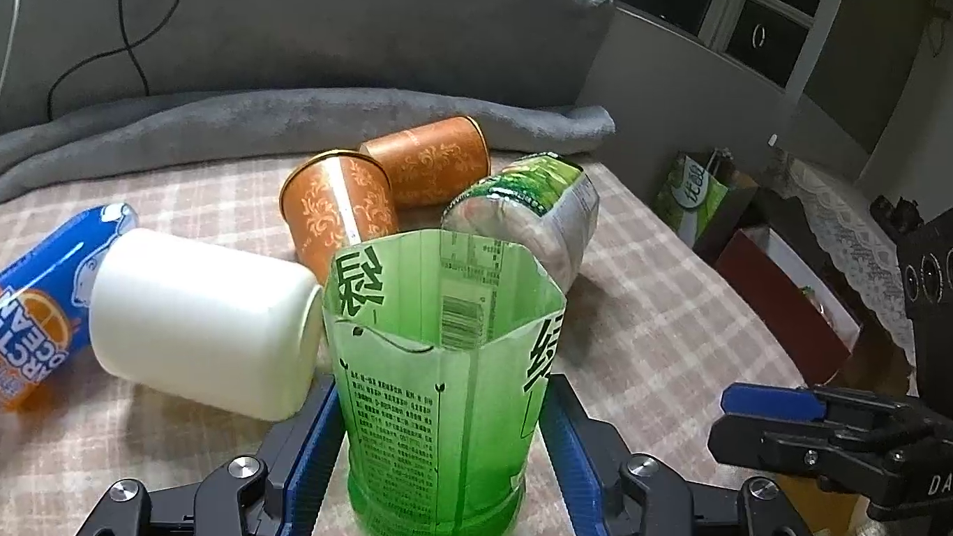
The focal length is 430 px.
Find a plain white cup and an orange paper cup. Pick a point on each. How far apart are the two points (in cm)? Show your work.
Plain white cup: at (221, 326), depth ≈ 14.5 cm
Orange paper cup: at (430, 162), depth ≈ 29.6 cm
Difference across the image ≈ 12.2 cm
Depth difference = 29.6 - 14.5 = 15.1 cm
Total distance = √(difference across the image² + depth difference²) = √(12.2² + 15.1²) = 19.4 cm
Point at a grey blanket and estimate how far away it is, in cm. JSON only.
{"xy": [136, 135], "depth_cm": 27.7}
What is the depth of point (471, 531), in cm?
11.6
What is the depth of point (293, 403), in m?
0.162
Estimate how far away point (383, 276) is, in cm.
12.6
